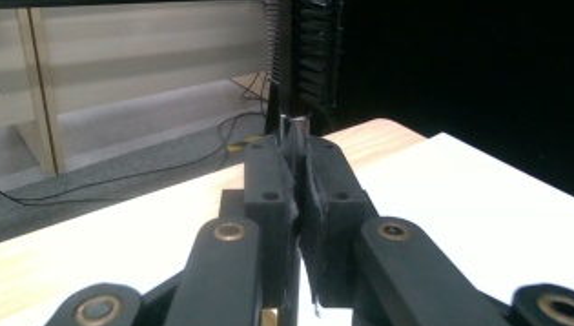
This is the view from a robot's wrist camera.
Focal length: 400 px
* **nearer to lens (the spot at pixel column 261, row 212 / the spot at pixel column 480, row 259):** The spot at pixel column 261, row 212
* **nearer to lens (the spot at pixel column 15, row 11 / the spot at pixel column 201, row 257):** The spot at pixel column 201, row 257
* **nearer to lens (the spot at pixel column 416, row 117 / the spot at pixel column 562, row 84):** The spot at pixel column 562, row 84
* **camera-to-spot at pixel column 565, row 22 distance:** 0.99 m
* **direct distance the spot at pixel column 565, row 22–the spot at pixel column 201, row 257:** 1.20 m
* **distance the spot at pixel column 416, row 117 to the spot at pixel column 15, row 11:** 1.27 m
